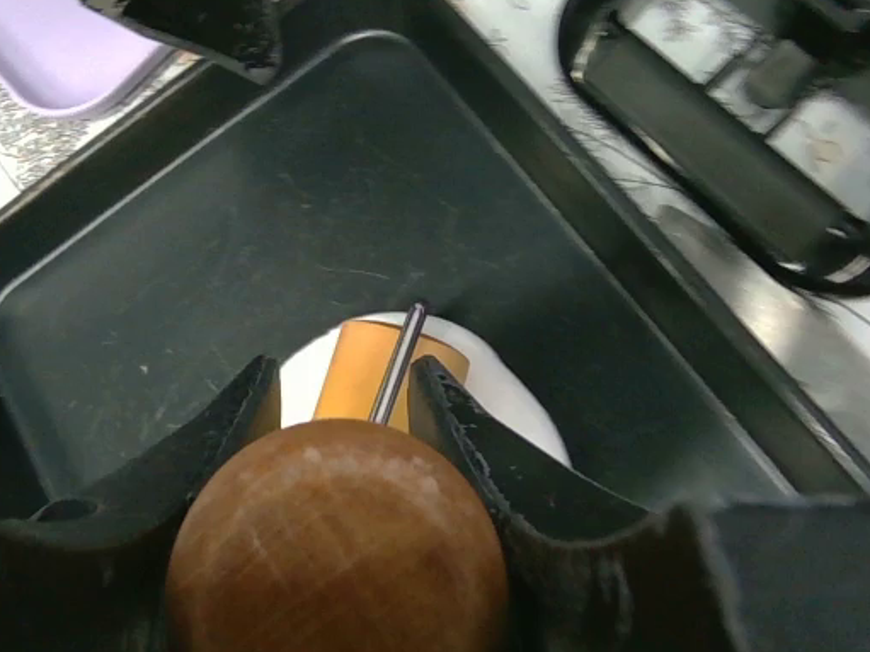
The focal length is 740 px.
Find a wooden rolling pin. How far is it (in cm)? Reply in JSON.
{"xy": [334, 571], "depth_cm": 6.7}
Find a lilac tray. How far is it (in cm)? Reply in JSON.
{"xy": [68, 60], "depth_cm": 32.4}
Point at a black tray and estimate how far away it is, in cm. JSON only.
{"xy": [285, 206], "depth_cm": 28.1}
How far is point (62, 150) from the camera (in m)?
0.315
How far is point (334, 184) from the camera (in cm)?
27.9
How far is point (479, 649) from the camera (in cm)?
6.6
